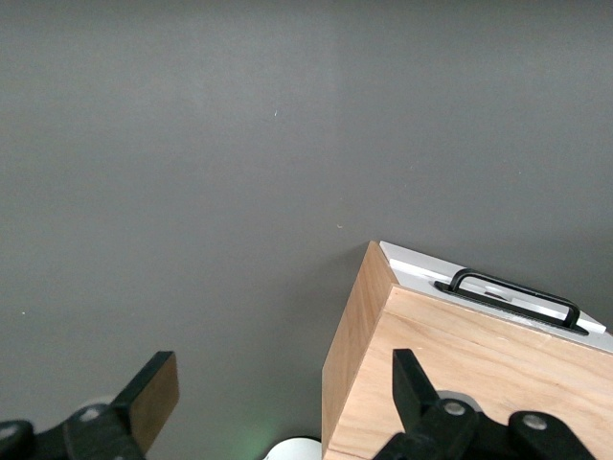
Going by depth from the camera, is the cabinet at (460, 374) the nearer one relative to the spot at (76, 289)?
Yes
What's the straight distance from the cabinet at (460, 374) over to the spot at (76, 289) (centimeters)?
63.6 centimeters or so.
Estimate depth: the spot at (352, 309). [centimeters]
Maybe 58.0 centimeters.
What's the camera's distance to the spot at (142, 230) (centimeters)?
Around 62.5 centimeters.
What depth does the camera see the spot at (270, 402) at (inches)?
I'd say 27.3 inches.
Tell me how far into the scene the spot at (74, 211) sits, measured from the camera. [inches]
Depth: 24.5 inches.
